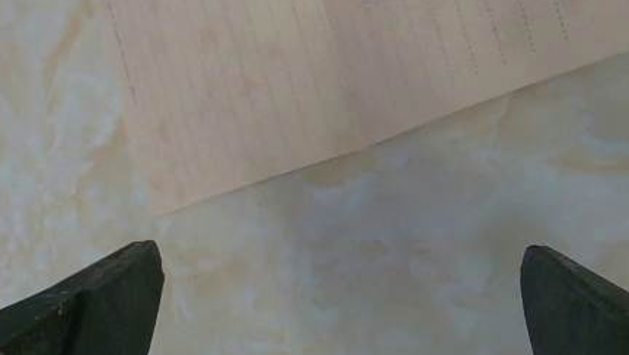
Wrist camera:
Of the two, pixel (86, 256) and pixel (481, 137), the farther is pixel (86, 256).
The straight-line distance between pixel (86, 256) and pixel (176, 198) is 2.5 in.
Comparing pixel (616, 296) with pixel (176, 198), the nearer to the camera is pixel (616, 296).
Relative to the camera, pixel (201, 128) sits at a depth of 9.4 in.
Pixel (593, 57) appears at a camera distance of 6.4 in.
